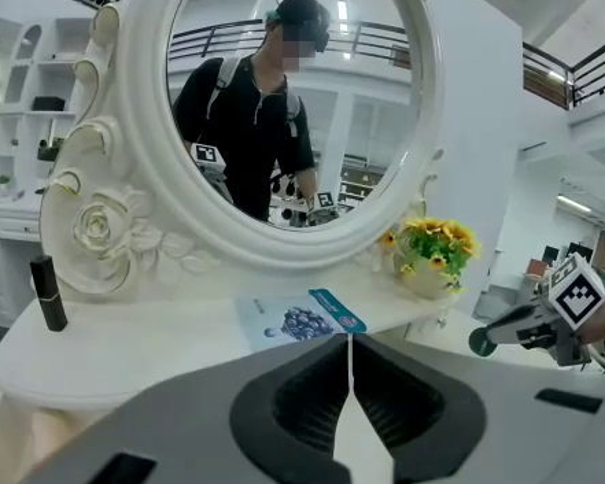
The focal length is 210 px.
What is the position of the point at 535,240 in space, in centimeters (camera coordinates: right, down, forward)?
(418.7, 1.0, 232.4)

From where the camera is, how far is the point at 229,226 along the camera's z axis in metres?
0.246

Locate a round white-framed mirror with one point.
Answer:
(281,80)

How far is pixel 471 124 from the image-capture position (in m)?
0.420

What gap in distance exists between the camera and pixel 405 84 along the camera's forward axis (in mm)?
2142

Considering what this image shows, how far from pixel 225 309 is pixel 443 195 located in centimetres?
53.2

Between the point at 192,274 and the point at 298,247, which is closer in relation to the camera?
the point at 192,274

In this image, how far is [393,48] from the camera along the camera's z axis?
207.8 cm

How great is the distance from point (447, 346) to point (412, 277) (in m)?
0.177

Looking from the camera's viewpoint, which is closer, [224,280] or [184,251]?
[184,251]

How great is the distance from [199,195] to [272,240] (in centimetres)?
10.4

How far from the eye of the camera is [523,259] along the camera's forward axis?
2467 mm

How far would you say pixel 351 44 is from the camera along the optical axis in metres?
2.241

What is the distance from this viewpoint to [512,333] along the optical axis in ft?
0.654

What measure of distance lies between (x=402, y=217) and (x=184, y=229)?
14.62 inches

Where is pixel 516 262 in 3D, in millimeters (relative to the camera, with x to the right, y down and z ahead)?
(3814, 420, 2524)

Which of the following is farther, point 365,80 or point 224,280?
point 365,80

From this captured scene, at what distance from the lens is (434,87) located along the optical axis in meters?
0.316
